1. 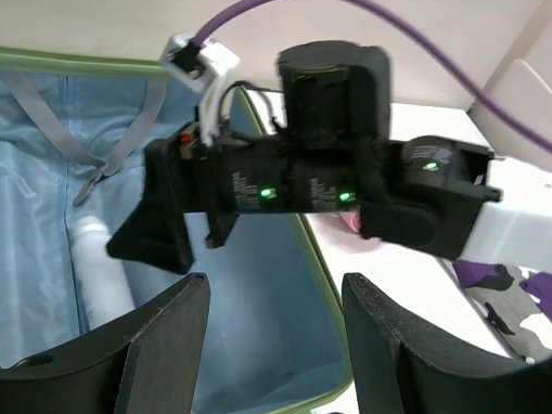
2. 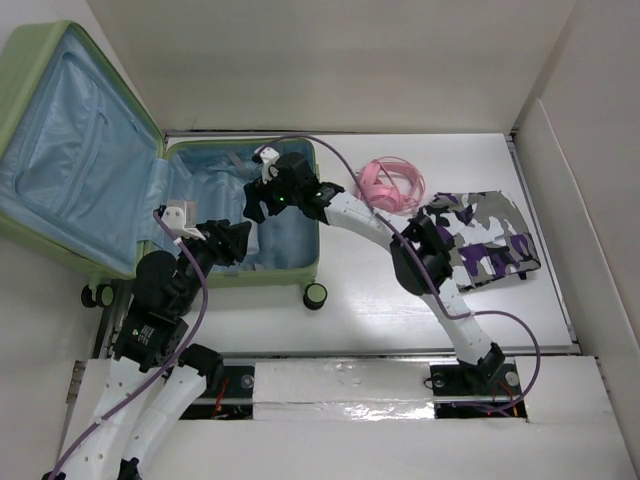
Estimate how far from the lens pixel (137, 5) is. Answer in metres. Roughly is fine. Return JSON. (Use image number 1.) {"estimate_m": 0.61}
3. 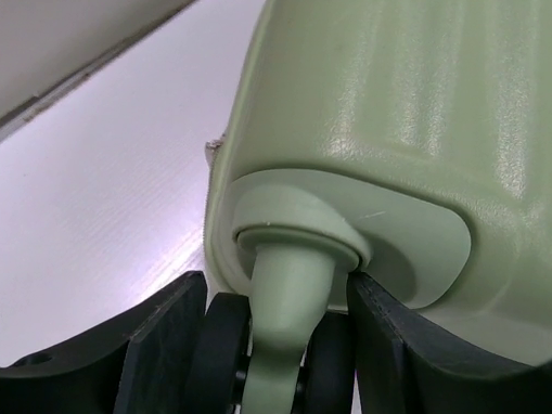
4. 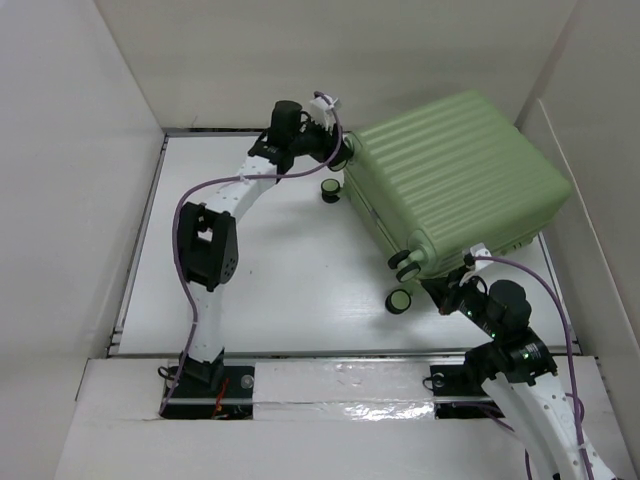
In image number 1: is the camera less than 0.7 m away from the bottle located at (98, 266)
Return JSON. {"estimate": true}
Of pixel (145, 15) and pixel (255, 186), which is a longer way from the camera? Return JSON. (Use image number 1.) {"estimate": "pixel (145, 15)"}
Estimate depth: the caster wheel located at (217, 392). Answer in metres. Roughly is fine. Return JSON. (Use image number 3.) {"estimate_m": 0.11}
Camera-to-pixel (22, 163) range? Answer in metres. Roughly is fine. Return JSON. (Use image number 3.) {"estimate_m": 0.35}
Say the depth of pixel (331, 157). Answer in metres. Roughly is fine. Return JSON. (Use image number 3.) {"estimate_m": 0.12}
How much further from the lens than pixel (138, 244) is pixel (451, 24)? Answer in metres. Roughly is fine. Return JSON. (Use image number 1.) {"estimate_m": 0.47}
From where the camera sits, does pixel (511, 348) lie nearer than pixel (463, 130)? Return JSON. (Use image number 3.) {"estimate": false}
